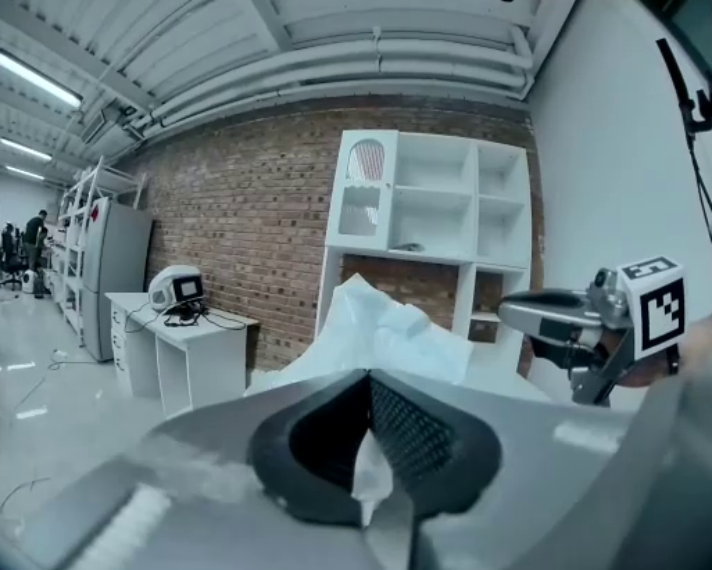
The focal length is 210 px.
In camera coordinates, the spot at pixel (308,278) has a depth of 52.9 inches.
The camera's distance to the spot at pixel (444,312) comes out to 46.6 inches.
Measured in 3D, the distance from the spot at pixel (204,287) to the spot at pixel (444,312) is 71.3 inches.
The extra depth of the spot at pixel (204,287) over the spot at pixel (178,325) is 23.1 inches.
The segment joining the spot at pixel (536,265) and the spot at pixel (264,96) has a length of 94.8 inches.
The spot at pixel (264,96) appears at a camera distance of 50.0 inches.
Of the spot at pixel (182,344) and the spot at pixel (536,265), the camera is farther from the spot at pixel (536,265).
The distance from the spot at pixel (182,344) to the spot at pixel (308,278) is 31.8 inches.
